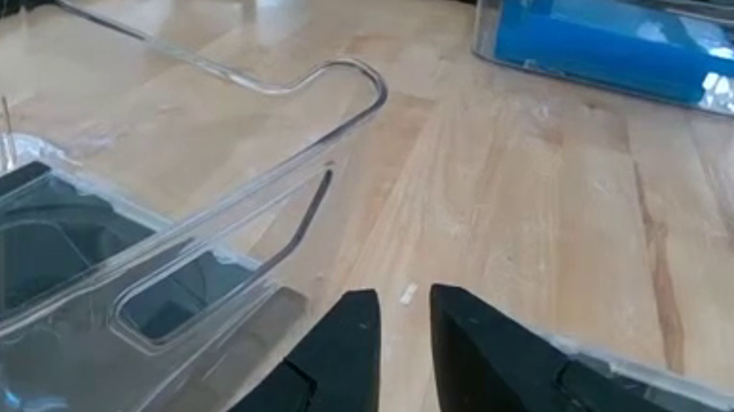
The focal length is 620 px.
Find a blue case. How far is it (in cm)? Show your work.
Pixel: (647, 52)
Opposite edges: (612, 85), (631, 4)
Apparent span = sqrt((631 - 612)^2 + (85 - 4)^2) = 83 px
Real span ≈ 6.9 cm
Distance from the camera = focal length * real span / apparent span = 620 * 6.9 / 83 = 51.5 cm
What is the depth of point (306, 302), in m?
0.275
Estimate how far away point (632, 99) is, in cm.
53.3
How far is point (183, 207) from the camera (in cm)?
32.2
